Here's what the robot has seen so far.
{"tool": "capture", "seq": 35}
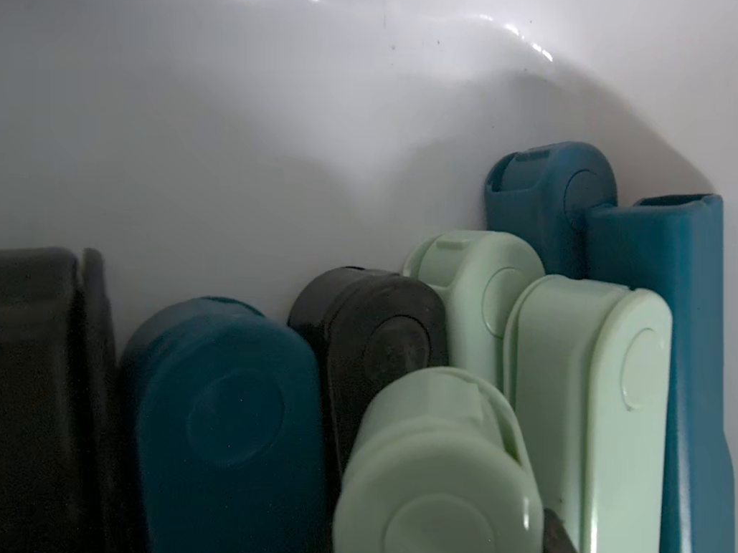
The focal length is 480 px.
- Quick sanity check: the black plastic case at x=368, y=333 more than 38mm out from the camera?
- yes
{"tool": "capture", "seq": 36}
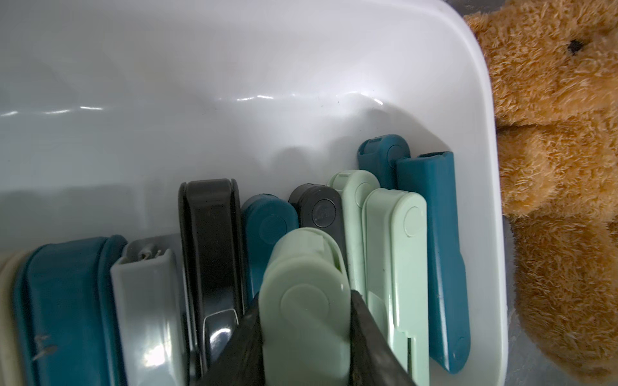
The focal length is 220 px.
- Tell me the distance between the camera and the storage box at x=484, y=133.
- 125mm
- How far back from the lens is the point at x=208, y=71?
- 116mm
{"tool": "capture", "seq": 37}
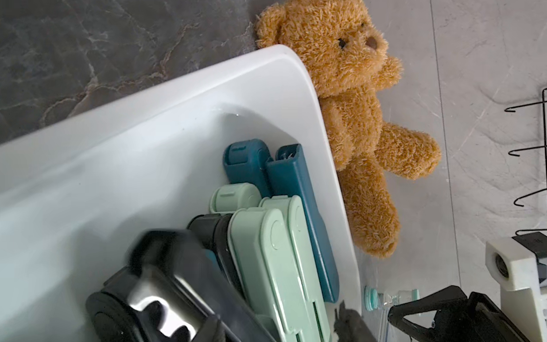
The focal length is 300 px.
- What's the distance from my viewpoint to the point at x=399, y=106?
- 592mm
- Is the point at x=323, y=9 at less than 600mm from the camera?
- yes
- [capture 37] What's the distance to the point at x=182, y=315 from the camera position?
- 138mm
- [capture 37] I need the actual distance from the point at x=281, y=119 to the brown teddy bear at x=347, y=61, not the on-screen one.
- 111mm
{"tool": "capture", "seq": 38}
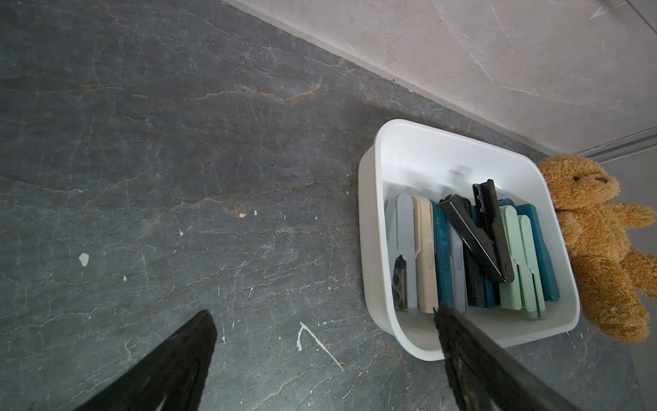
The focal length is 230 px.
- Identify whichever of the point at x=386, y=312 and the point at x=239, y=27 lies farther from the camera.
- the point at x=239, y=27
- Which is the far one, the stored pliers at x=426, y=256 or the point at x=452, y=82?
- the point at x=452, y=82
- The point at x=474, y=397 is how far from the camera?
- 73mm
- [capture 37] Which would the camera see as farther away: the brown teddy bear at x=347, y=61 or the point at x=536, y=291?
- the brown teddy bear at x=347, y=61
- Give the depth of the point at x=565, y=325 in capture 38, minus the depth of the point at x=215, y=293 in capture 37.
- 170mm
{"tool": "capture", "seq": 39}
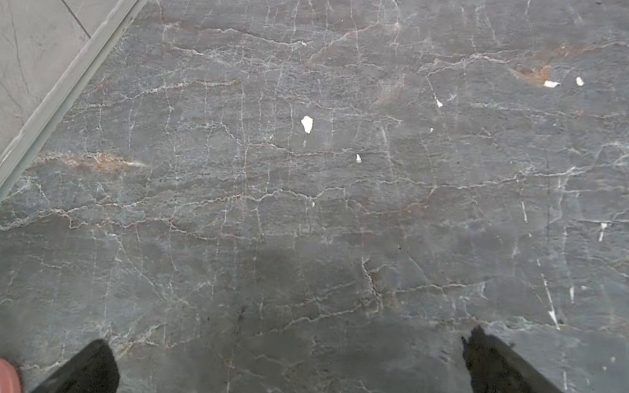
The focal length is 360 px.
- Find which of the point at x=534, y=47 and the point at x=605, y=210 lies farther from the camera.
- the point at x=534, y=47
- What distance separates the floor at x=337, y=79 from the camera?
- 207mm
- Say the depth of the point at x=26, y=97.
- 262mm
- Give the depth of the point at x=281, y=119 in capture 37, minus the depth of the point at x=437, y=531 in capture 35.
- 171mm
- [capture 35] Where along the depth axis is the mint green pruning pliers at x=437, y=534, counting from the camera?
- 69mm
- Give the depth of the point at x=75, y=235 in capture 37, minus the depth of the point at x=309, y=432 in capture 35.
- 44mm
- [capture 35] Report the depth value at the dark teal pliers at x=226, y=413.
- 82mm
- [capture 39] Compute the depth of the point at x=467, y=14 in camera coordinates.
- 218mm
